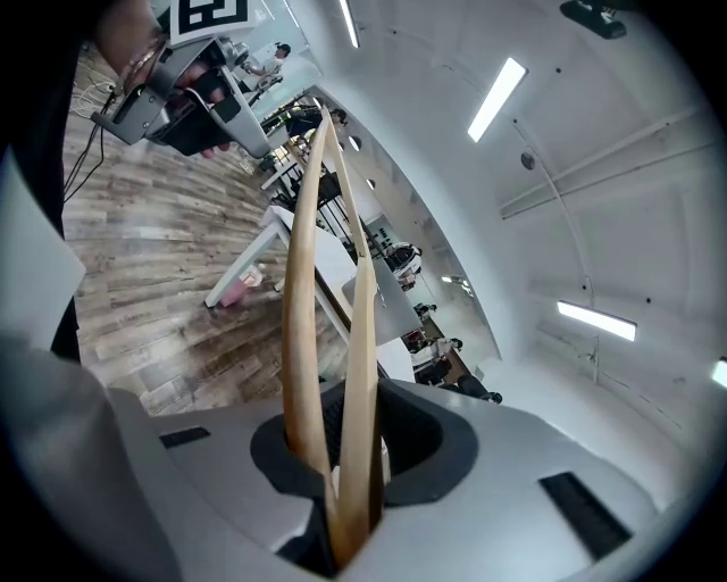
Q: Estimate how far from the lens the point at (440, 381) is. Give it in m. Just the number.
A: 3.920
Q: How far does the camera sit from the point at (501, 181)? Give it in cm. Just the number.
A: 239.0
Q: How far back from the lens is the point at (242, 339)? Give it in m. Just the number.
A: 0.994
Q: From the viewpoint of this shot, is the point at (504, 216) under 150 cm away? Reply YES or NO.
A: NO
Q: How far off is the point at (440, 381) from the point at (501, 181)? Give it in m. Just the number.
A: 4.659
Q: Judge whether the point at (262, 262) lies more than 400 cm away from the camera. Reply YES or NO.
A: NO
